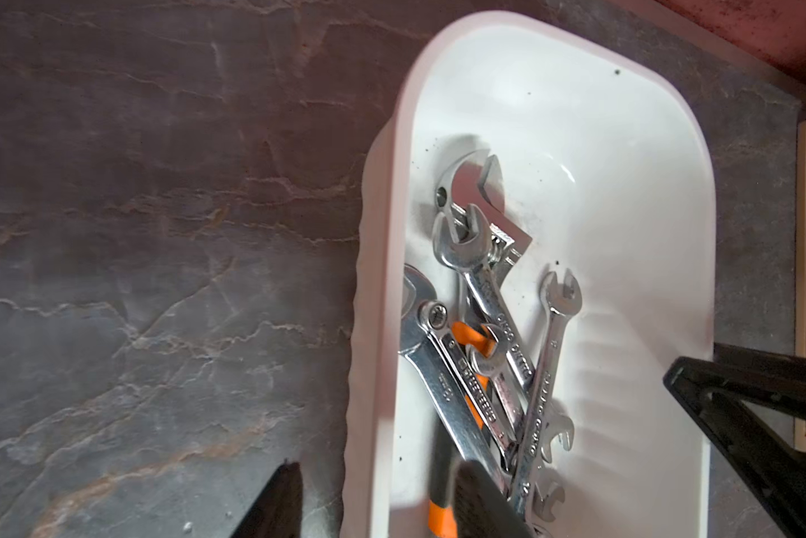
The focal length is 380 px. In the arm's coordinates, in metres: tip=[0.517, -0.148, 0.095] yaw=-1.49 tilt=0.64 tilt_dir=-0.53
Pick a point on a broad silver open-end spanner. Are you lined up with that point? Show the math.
Broad silver open-end spanner: at (418, 351)
Spot straight below the gripper: (309, 394)
Gap right in the picture ≈ 0.046 m
Gap up in the picture ≈ 0.017 m
Picture right, in the arm's axes = (cos(yaw), sin(yaw)) = (cos(-1.49), sin(-1.49)) = (0.081, -0.997)
Picture up, in the arm's axes = (-sin(yaw), cos(yaw)) = (0.997, 0.081)
Move = gap right × picture right + gap up × picture up = 0.046 × (0.081, -0.997) + 0.017 × (0.997, 0.081) = (0.021, -0.044) m
Goal = tip + move = (0.517, -0.148) + (0.021, -0.044) = (0.538, -0.192) m
Length of the move = √(0.021² + (-0.044)²) = 0.049 m
Lined up (within 0.02 m)? 0.049 ≥ 0.02, so no
